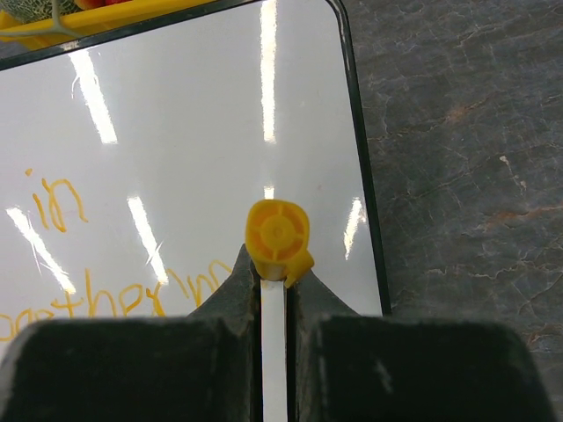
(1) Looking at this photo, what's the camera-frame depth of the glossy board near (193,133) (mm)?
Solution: 199 mm
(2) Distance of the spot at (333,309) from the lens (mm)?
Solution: 91 mm
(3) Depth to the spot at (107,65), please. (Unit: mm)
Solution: 196 mm
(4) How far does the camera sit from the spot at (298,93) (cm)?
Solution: 18.6 cm
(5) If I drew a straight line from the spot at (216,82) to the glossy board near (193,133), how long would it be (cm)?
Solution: 3.2 cm
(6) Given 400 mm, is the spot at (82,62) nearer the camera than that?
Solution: Yes
